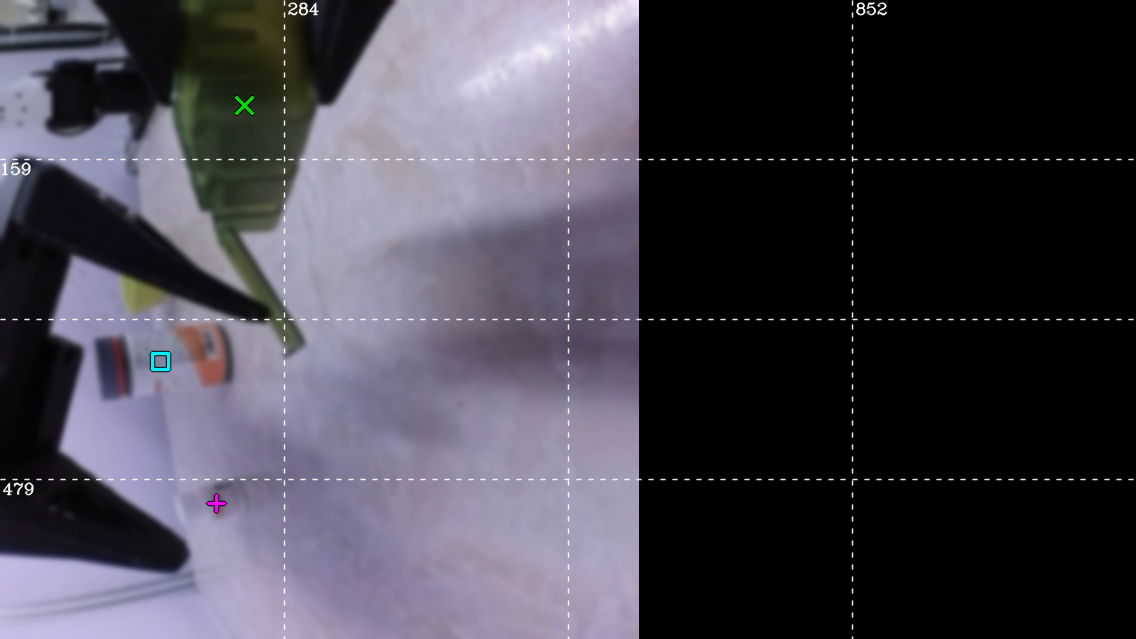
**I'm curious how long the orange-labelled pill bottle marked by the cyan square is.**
Approximately 10.9 centimeters.

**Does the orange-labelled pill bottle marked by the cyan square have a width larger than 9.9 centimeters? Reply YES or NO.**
NO.

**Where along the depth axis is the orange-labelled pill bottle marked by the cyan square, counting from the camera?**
Approximately 36.1 centimeters.

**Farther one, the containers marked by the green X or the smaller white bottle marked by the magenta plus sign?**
The smaller white bottle.

